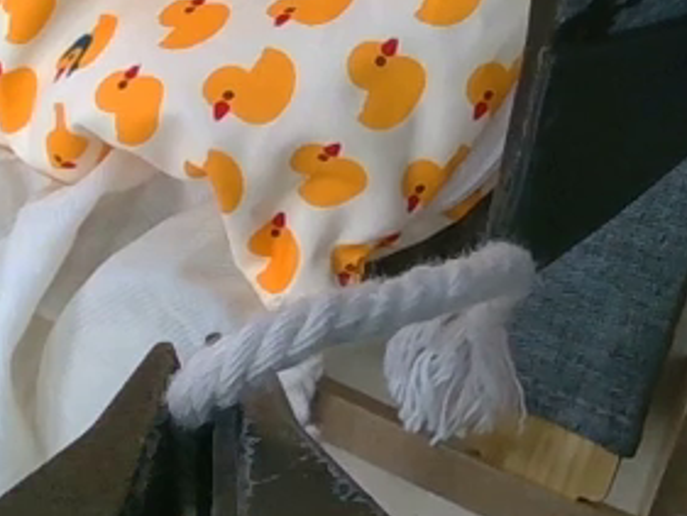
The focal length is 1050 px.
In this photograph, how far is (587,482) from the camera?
0.708ft

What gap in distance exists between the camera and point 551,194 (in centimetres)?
16.1

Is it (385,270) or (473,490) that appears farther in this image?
(385,270)

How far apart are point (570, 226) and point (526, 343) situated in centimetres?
5.8

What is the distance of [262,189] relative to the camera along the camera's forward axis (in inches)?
7.78

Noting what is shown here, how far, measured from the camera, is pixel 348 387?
218mm

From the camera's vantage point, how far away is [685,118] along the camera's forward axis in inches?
6.17

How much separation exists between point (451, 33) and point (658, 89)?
0.169 ft

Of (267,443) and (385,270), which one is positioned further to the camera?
(385,270)

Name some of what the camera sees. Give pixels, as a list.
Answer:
- white cord (341, 319)

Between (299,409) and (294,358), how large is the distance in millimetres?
101

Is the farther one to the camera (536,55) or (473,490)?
(473,490)

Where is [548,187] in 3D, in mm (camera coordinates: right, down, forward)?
(30, -11, 159)

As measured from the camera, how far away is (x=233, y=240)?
0.681 feet

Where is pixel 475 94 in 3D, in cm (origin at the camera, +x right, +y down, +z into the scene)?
(2.4, -3.1, 19.6)

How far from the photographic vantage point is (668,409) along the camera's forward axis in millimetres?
217

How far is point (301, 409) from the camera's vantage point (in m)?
0.21
